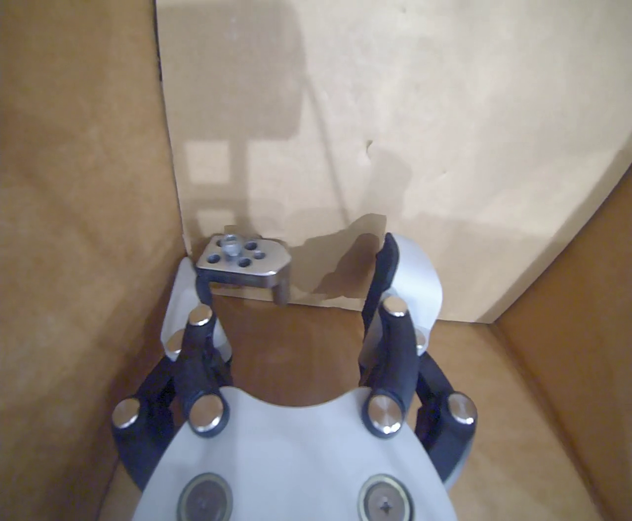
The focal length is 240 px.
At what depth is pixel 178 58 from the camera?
3.00 inches

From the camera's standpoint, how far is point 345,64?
78 mm

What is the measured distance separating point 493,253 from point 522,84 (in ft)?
0.277

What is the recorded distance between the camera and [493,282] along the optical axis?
5.57 inches

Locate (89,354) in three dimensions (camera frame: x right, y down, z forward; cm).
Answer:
(-6.5, 3.2, 6.8)

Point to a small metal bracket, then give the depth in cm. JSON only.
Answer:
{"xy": [243, 264], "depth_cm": 10.5}

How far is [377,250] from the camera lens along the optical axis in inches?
4.96

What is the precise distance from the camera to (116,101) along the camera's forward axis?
0.063 m

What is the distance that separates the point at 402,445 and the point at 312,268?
0.092m

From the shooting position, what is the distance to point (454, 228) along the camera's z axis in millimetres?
117

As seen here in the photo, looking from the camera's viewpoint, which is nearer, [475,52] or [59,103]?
[59,103]

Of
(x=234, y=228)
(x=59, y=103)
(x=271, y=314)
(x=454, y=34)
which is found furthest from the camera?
(x=271, y=314)

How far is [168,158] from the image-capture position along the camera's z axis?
0.317 ft

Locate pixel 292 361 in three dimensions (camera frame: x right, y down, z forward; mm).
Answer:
(-7, 60, 126)

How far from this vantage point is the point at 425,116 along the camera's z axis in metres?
0.087

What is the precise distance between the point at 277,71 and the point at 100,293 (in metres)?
0.092

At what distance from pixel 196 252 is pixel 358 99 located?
105 mm

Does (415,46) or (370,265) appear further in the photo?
(370,265)
